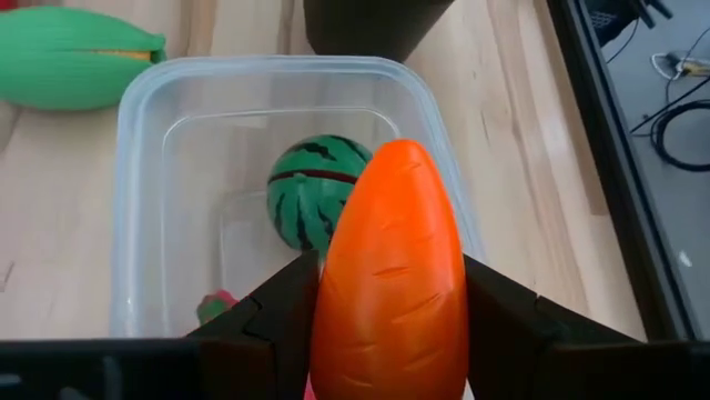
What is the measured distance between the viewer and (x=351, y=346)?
0.076m

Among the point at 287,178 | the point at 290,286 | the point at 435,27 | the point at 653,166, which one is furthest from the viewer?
the point at 653,166

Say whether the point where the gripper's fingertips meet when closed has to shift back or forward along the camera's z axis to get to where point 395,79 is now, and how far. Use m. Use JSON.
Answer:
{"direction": "forward", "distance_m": 0.050}

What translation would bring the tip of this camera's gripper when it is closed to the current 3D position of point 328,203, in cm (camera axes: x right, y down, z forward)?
(-2.1, -1.8, 4.6)

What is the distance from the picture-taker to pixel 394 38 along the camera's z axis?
223mm

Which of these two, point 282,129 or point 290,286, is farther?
point 282,129

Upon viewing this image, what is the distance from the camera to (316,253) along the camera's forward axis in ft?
0.334

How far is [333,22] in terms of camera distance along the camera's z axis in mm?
222

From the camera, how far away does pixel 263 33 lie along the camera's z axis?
26.1cm

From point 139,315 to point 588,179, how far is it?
0.302 meters

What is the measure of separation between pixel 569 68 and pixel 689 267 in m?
1.520

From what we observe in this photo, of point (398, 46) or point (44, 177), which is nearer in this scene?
point (44, 177)

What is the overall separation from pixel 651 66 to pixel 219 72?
236.7 centimetres

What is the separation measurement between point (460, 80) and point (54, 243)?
284mm

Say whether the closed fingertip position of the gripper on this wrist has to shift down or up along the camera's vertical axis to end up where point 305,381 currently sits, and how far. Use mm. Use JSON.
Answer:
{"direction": "down", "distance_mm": 23}

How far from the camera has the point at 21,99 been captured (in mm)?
183

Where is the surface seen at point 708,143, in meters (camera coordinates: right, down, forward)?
(1.581, -0.263, 1.594)

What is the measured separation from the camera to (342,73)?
0.514 ft

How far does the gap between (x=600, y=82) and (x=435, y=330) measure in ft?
1.039

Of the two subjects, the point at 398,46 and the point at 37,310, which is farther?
the point at 398,46

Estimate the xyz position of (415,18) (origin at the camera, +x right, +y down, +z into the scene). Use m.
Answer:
(0.035, -0.105, 0.205)

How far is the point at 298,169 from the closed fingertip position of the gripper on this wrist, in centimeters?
7.1

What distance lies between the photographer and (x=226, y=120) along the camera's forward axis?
0.748 feet

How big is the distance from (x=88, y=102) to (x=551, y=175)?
1.001ft

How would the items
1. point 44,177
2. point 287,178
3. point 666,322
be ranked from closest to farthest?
point 287,178 < point 44,177 < point 666,322

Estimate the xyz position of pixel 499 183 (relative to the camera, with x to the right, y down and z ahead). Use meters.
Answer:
(0.104, -0.014, 0.256)

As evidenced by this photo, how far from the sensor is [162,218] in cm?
13.6
